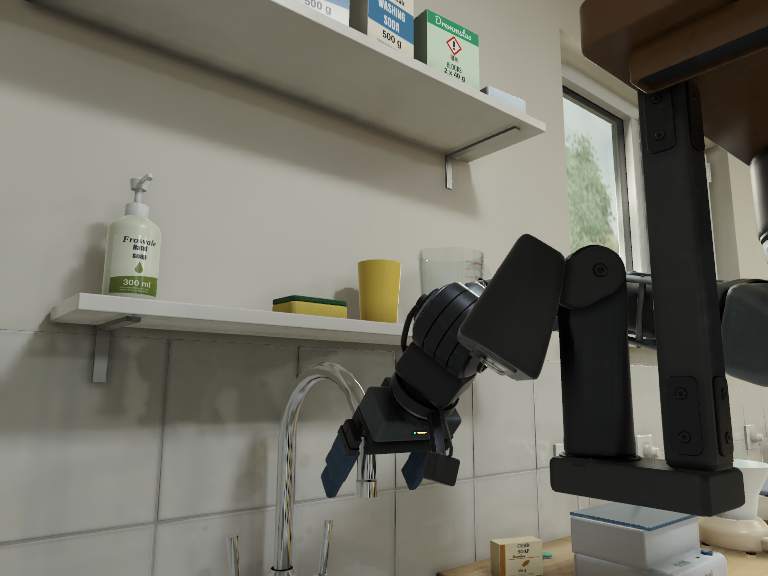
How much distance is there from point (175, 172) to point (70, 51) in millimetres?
195

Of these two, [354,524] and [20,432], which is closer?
[20,432]

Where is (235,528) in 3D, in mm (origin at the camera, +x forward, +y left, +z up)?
(799, 209, -339)

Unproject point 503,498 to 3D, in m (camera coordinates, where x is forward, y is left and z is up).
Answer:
(1.160, -0.244, -0.430)

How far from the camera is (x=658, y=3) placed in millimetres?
297

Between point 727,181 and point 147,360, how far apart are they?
7.505 ft

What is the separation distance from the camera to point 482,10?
1328 mm

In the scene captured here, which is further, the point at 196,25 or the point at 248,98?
the point at 248,98

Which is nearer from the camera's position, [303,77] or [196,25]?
[196,25]

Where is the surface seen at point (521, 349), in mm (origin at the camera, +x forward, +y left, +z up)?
(340, -82, -37)

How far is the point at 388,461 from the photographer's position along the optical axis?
985 mm

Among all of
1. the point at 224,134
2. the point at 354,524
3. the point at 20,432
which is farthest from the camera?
the point at 354,524

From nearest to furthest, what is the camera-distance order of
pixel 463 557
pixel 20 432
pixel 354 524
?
pixel 20 432
pixel 354 524
pixel 463 557

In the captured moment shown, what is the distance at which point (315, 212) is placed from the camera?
95.4 centimetres

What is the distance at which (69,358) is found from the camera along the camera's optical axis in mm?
695

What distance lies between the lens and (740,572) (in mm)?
1030

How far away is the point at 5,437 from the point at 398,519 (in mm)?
612

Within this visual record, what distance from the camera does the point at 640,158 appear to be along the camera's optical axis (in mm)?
1942

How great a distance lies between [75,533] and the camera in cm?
67.7

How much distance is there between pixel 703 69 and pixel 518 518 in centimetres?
105.7

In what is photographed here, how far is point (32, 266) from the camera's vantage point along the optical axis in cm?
68.2

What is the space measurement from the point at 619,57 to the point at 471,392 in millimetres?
876

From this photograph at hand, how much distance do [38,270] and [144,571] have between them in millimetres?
398
